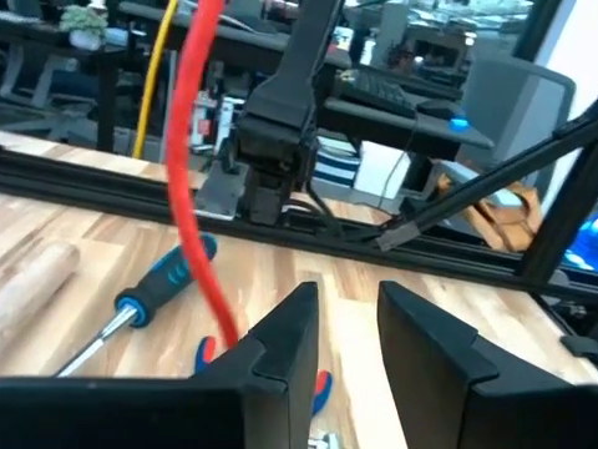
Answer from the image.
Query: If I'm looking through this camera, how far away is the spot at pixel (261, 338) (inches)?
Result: approximately 2.8 in
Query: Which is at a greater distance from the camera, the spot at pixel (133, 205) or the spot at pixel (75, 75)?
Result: the spot at pixel (75, 75)
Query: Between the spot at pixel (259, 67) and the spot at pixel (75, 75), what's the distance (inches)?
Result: approximately 84.2 in
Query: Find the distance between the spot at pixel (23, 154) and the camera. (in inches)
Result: approximately 19.2 in
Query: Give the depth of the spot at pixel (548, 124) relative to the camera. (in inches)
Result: approximately 55.8 in
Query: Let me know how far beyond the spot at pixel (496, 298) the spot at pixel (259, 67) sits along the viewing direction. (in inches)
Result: approximately 12.1 in
